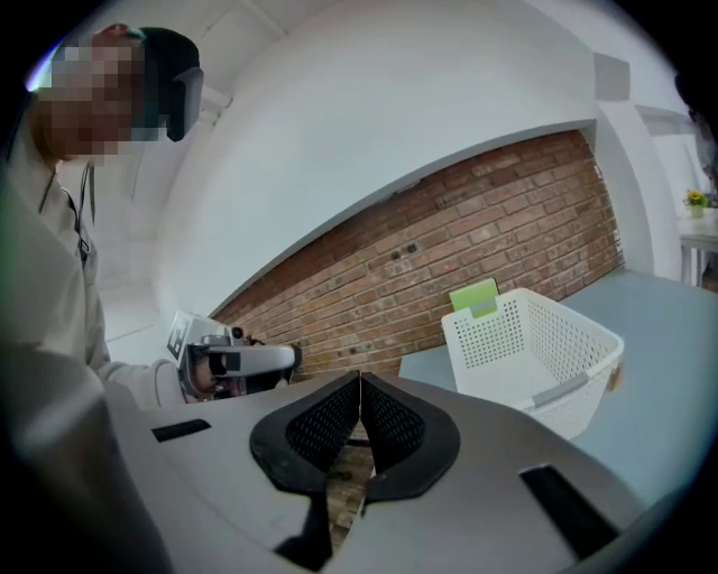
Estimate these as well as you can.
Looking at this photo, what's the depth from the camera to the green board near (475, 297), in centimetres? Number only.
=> 50.0
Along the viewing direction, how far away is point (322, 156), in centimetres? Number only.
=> 55.5
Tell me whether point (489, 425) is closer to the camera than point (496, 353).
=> Yes.
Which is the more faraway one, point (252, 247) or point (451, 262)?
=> point (252, 247)
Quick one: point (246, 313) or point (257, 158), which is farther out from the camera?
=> point (246, 313)
